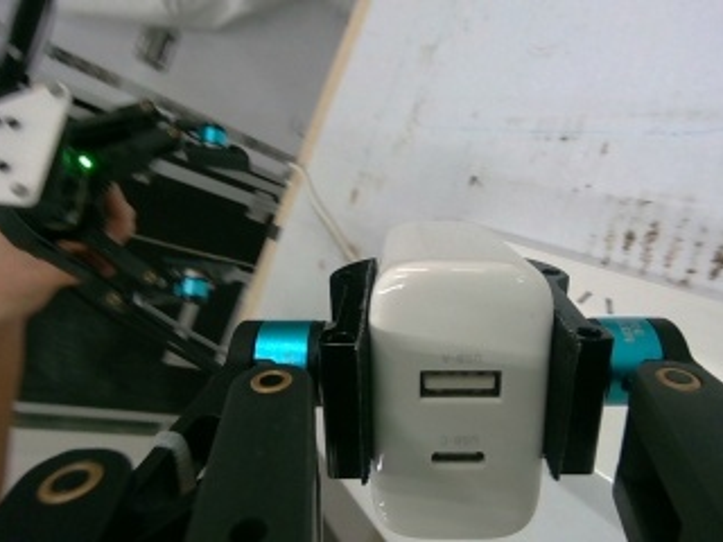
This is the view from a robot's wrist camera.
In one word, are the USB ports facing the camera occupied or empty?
Empty.
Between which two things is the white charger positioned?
The gripper's black jaws.
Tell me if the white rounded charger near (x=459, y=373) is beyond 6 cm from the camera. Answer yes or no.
yes
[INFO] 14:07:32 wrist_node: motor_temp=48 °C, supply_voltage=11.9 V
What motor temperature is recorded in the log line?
The recorded motor temperature is 48 °C.
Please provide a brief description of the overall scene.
A gripper with black jaws and blue fittings holds a white charger above a marked, light-coloured surface. A thin white cable lies on the surface behind it. To the left, a person's hand is at another black mechanism with blue fittings and a small green light.
